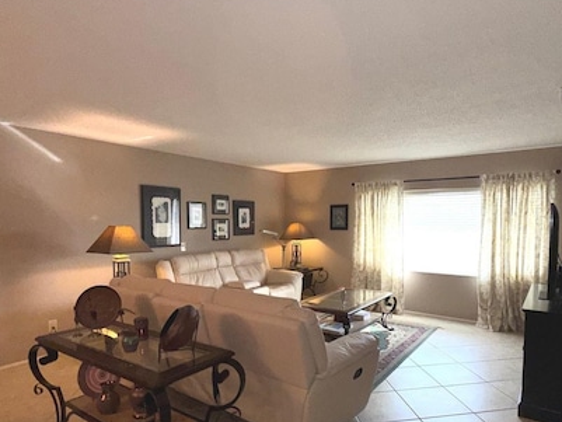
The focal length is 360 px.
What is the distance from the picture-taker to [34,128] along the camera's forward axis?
3.85m

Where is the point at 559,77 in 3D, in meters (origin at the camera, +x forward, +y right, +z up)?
(2.21, 1.76, 0.83)

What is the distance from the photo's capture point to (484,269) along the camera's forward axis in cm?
459

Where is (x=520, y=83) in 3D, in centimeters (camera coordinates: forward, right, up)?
(233, 158, 83)

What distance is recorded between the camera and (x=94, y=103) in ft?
9.89

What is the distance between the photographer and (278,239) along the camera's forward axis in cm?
655

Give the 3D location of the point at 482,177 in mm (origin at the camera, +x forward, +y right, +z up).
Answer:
(4635, 2703, 432)

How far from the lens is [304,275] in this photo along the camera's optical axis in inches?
240

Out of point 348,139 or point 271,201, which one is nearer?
point 348,139

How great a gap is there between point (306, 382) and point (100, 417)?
123cm

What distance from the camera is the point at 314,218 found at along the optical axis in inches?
252

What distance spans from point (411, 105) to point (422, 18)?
1.23 meters

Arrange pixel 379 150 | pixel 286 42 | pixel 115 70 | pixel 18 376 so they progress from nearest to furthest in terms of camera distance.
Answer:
pixel 286 42
pixel 115 70
pixel 18 376
pixel 379 150

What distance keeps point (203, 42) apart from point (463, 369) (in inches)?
134

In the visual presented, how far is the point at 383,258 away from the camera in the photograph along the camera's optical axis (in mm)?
5467

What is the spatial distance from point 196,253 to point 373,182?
2870mm

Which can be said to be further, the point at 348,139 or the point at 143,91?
the point at 348,139

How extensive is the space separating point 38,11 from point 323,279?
5.25m

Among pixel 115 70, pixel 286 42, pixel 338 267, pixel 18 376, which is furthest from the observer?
pixel 338 267

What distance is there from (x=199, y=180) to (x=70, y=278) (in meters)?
2.08

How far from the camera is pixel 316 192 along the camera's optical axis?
639 cm

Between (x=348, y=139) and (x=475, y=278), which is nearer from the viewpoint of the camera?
(x=348, y=139)

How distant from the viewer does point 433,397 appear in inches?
105
